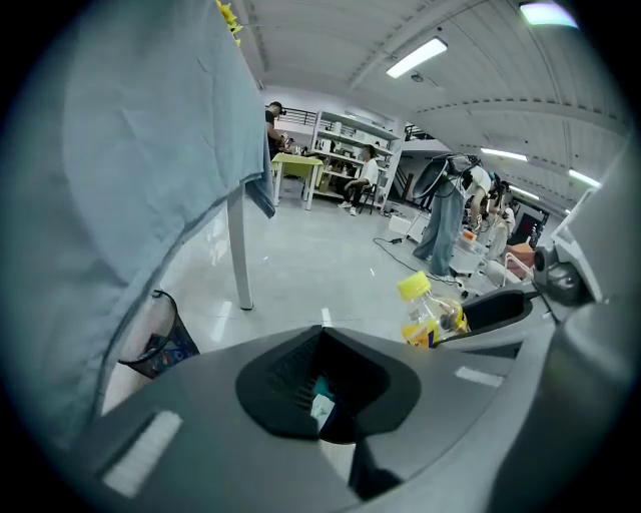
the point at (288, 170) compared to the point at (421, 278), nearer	point at (421, 278)
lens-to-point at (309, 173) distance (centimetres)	243.5
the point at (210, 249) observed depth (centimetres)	95.8
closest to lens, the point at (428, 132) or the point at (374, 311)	point at (374, 311)
